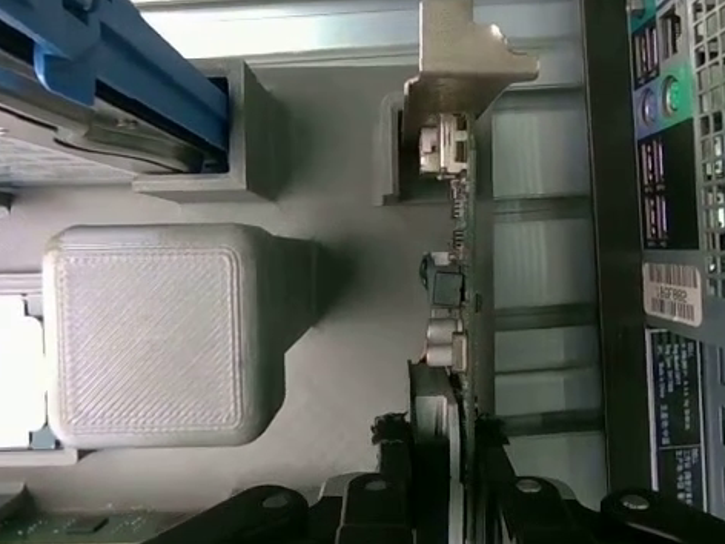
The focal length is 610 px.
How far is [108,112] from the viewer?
0.383 ft

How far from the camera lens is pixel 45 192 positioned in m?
0.220

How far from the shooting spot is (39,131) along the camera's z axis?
0.377 ft

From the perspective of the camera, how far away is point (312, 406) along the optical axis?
0.220 meters

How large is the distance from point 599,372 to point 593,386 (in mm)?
12

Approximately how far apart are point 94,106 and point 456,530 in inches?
4.42

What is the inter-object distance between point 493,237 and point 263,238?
0.151 m

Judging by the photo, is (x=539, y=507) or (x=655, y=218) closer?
(x=539, y=507)

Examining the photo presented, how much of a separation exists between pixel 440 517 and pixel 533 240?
11.7 centimetres

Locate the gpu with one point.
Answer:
(452,271)

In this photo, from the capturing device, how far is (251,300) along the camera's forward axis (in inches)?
3.06

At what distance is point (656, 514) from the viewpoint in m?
0.096

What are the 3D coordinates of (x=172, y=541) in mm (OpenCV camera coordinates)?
(-28, 39, 90)

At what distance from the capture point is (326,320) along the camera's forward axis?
21.9 cm

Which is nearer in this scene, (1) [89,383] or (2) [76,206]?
(1) [89,383]

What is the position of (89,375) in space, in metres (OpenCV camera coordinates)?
(-0.034, 0.013, 0.078)

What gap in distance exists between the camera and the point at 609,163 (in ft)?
0.650

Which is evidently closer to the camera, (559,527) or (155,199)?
(559,527)
